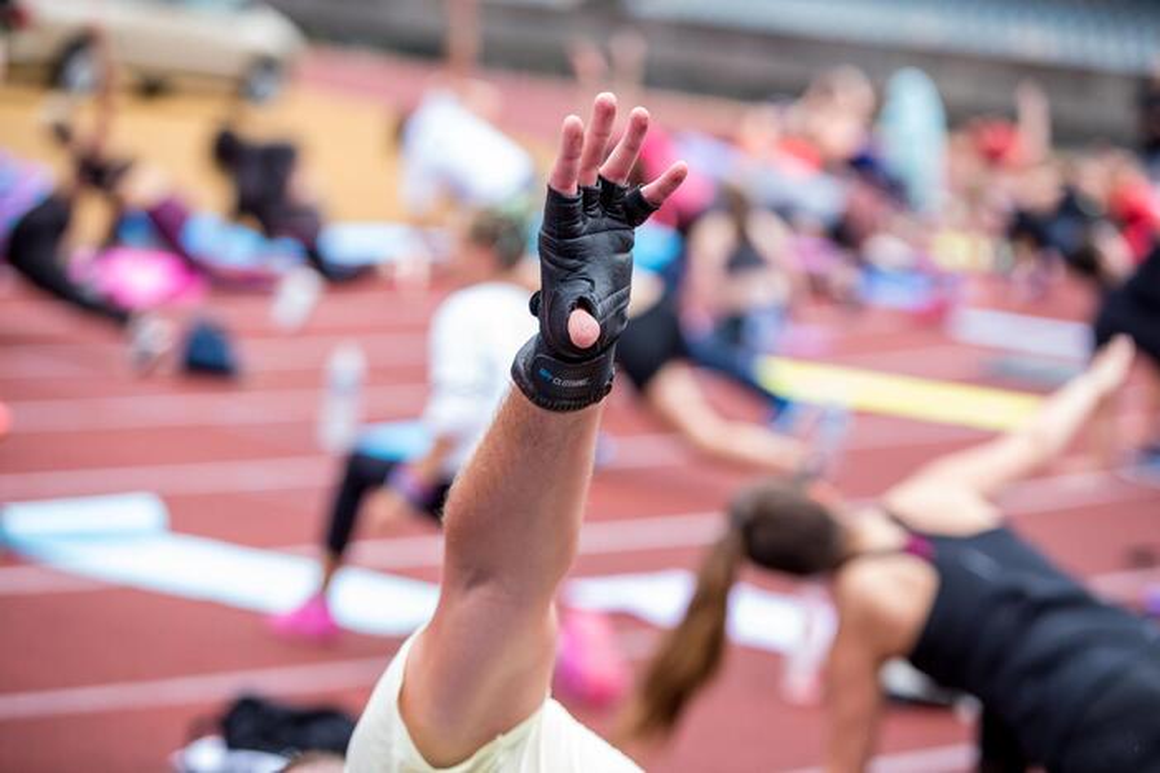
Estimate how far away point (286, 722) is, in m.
3.660
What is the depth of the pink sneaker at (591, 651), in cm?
538.3
